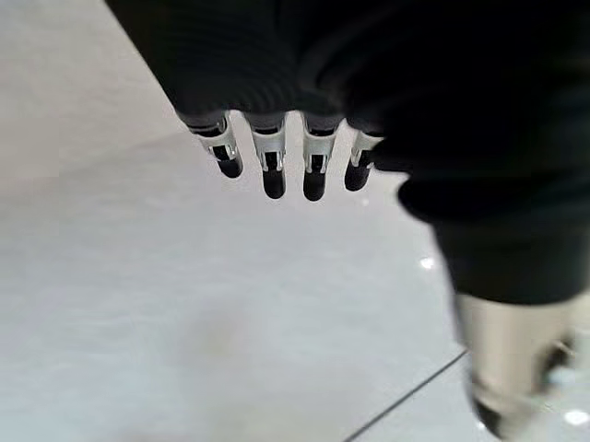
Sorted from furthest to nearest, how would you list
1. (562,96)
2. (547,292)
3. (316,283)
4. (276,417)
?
(316,283) > (276,417) > (547,292) > (562,96)

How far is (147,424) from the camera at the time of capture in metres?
0.551

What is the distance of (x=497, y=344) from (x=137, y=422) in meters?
0.644

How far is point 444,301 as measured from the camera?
0.696 metres

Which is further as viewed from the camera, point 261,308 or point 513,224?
point 261,308

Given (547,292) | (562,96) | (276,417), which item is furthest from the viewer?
(276,417)

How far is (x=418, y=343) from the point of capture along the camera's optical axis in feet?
2.114

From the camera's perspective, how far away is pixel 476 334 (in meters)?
0.167

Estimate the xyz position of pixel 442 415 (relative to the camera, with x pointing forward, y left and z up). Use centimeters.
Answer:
(57.3, -28.1, -35.3)

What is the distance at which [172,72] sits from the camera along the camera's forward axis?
3.03 inches

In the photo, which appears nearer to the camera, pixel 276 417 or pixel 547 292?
pixel 547 292

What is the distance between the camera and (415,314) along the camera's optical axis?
67.8 centimetres

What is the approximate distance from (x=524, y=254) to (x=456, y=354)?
2.035 ft

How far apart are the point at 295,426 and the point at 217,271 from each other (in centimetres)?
38.0

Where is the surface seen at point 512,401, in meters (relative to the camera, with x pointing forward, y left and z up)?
(0.190, -0.139, -0.107)

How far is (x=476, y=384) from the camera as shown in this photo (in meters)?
0.196

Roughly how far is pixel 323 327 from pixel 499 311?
0.538 meters

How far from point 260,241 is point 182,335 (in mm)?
285

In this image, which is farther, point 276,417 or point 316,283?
point 316,283

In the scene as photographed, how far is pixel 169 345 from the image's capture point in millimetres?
628

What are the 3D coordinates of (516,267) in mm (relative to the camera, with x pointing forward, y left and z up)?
(129, -96, -13)

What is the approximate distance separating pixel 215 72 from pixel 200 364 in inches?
25.51

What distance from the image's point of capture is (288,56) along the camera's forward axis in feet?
0.220
